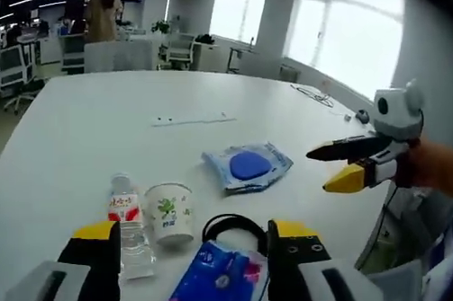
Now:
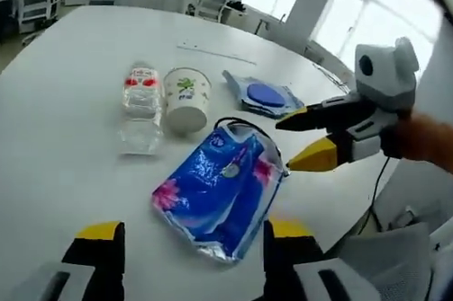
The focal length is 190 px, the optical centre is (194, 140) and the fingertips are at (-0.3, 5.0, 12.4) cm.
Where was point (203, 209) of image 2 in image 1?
out of view
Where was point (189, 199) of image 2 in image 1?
out of view
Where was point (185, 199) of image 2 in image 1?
out of view
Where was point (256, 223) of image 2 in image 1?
out of view
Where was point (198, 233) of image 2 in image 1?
out of view
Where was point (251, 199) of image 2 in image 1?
[244, 299]
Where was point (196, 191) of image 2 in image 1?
out of view
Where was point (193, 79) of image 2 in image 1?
[172, 198]
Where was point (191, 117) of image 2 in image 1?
[178, 238]
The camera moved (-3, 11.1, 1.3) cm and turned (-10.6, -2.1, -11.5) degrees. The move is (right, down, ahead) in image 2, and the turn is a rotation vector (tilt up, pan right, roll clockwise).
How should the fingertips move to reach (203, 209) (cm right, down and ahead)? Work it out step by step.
Match in image 1: out of view, so can't triangulate
Depth by eye ~ 17.1 cm
Right of the camera ~ 0.9 cm
Down from the camera ~ 6.6 cm
Offset = (right, down, depth) - fingertips = (0.9, 6.6, 17.1) - (-0.3, 5.0, 12.4) = (1.2, 1.6, 4.7) cm
Would closing now pinch that exact spot? no
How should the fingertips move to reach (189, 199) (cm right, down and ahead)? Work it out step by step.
Match in image 1: out of view, so can't triangulate
Depth by eye ~ 18.1 cm
Right of the camera ~ -0.5 cm
Down from the camera ~ 5.8 cm
Offset = (right, down, depth) - fingertips = (-0.5, 5.8, 18.1) - (-0.3, 5.0, 12.4) = (-0.2, 0.8, 5.7) cm
Would closing now pinch that exact spot? no
